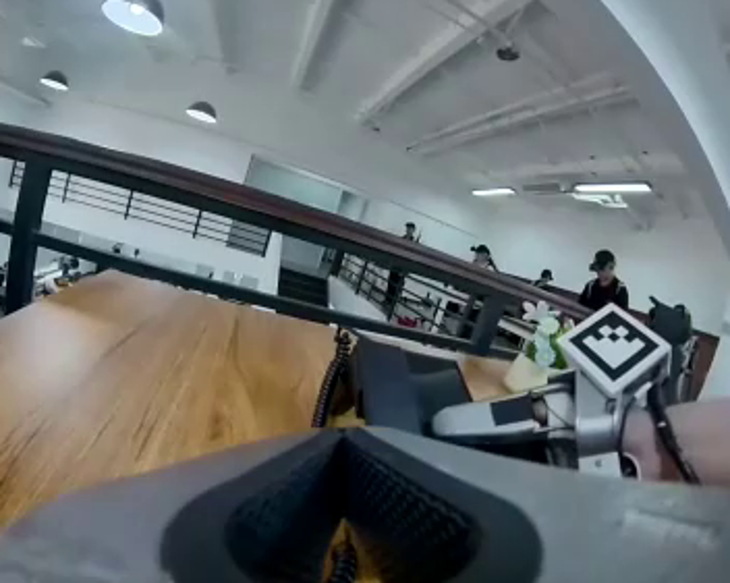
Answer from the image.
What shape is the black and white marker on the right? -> A square, tilted like a diamond
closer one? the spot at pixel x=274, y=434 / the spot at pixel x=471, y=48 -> The spot at pixel x=274, y=434
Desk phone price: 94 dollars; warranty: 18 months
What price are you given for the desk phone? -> The desk phone's price is 94 dollars.
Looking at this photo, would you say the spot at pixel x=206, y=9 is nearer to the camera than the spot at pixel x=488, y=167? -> Yes
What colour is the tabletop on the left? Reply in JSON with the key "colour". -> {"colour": "brown"}
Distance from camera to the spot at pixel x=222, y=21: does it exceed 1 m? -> Yes
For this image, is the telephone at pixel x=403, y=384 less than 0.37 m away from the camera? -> Yes
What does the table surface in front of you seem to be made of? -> It seems to be made of wood.
